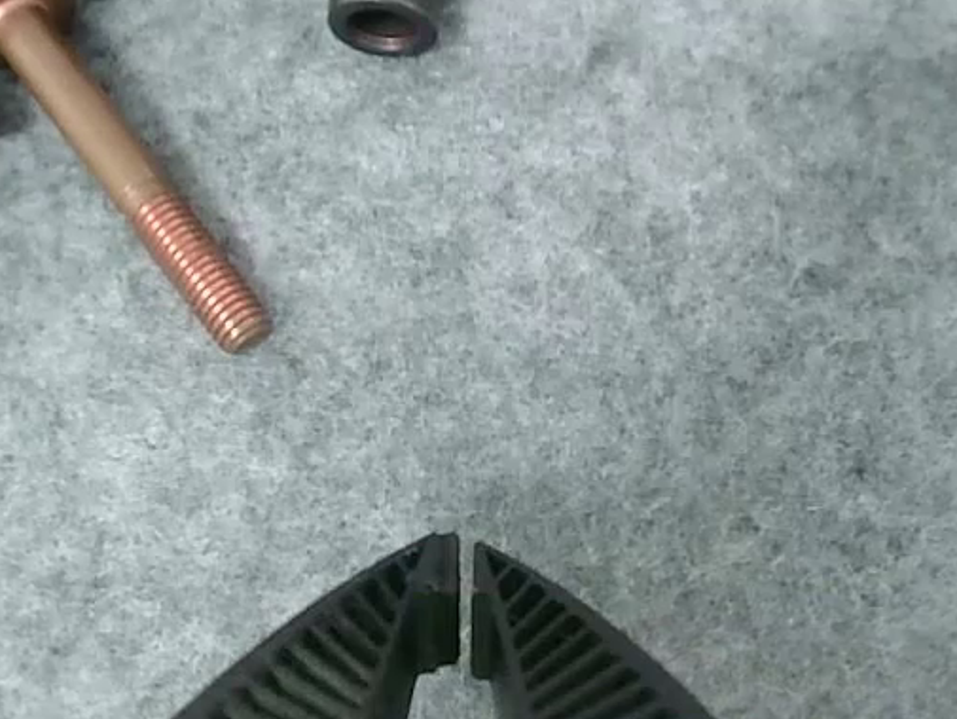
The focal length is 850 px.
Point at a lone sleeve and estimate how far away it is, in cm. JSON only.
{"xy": [385, 4], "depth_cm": 13.7}
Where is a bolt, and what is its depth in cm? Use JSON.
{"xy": [105, 158], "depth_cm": 13.7}
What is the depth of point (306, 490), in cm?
14.1
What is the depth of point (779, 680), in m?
0.137
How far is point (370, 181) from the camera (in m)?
0.146
